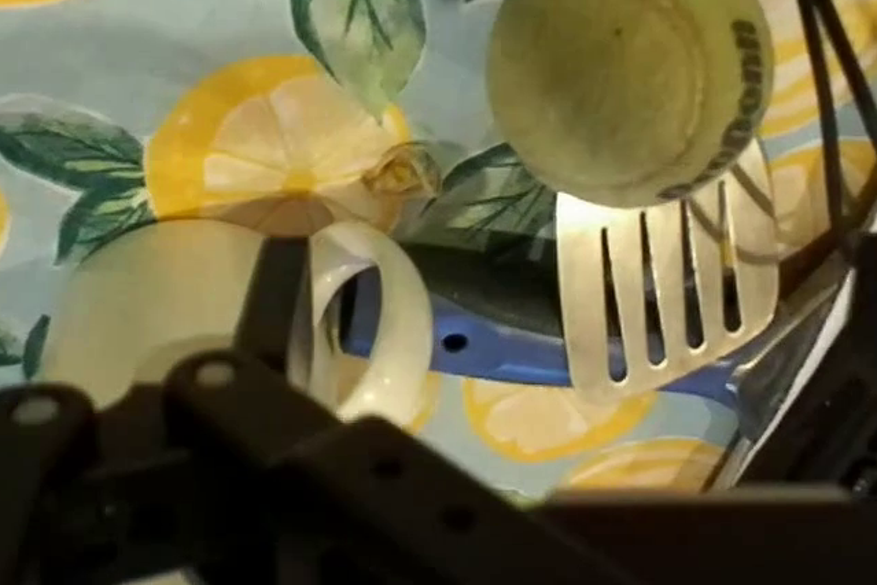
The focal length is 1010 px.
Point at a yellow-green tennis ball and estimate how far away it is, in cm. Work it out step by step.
Location: (630, 67)
Edge pixels: (494, 21), (765, 111)
Size in pixels = sqrt((765 - 494)**2 + (111 - 21)**2) = 286 px
Physical size ~ 6.2 cm
Depth = focal length * physical size / size in pixels = 1010 * 6.2 / 286 = 21.9 cm
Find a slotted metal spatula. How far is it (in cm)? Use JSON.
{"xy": [667, 297], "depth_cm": 29.1}
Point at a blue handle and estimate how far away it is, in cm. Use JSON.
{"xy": [500, 348], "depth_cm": 28.5}
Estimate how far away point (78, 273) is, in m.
0.283
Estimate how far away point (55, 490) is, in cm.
9.8
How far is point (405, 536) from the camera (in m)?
0.083
